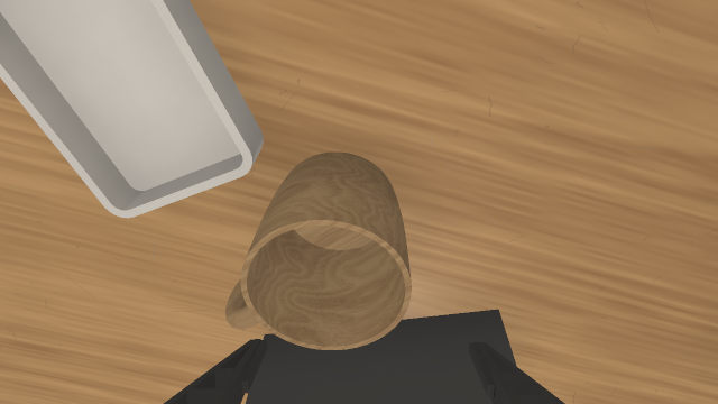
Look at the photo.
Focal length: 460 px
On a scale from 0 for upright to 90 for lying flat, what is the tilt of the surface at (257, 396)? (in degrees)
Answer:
0 degrees.
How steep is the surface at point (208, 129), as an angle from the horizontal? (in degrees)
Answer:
0 degrees.
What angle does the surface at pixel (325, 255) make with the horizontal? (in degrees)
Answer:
82 degrees.
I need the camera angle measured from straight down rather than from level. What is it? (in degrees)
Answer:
31 degrees.
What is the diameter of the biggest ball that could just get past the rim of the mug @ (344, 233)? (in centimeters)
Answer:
6.6 centimeters.
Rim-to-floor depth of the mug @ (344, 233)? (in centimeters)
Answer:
6.7 centimeters.
